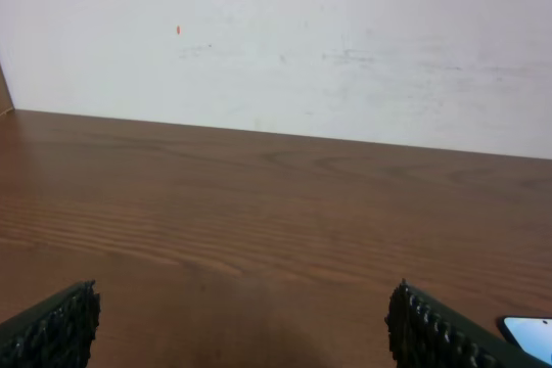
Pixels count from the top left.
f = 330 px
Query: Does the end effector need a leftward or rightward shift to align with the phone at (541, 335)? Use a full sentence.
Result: With the gripper as reference, the phone at (541, 335) sits to the right.
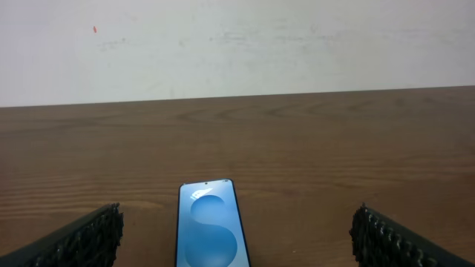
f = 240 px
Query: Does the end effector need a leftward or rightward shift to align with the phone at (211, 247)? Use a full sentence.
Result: With the gripper as reference, the phone at (211, 247) sits to the left.
